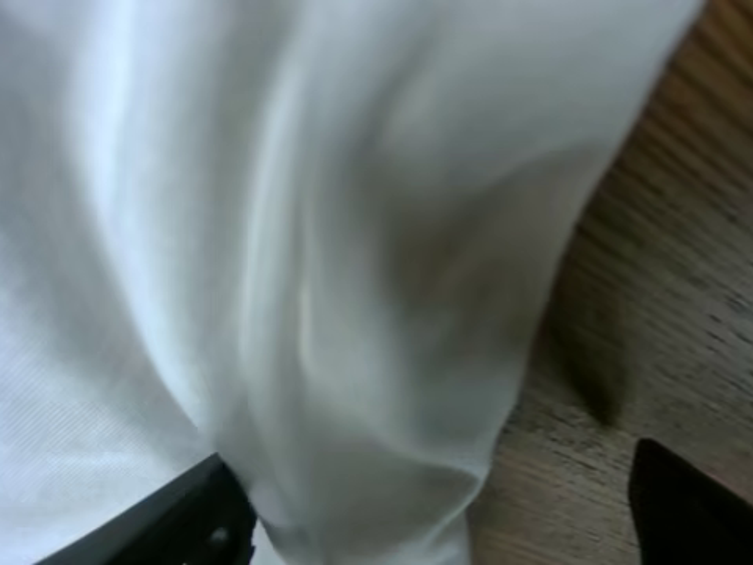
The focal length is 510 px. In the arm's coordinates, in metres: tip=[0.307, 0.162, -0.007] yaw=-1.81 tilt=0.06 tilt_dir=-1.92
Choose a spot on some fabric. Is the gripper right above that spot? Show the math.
Fabric: pixel (269, 182)
Going straight down, the gripper lands at: (444, 456)
Gap right in the image ≈ -0.025 m
Gap up in the image ≈ 0.054 m
Image right, in the arm's axes = (cos(yaw), sin(yaw)) = (cos(-1.81), sin(-1.81)) = (-0.237, -0.972)
Image up, in the arm's axes = (-sin(yaw), cos(yaw)) = (0.972, -0.237)
Move = gap right × image right + gap up × image up = -0.025 × (-0.237, -0.972) + 0.054 × (0.972, -0.237) = (0.058, 0.012) m
New position = tip + move = (0.307, 0.162) + (0.058, 0.012) = (0.365, 0.174) m
Length of the move = √(0.058² + 0.012²) = 0.059 m
Lined up (within 0.02 m)? 0.059 ≥ 0.02, so no
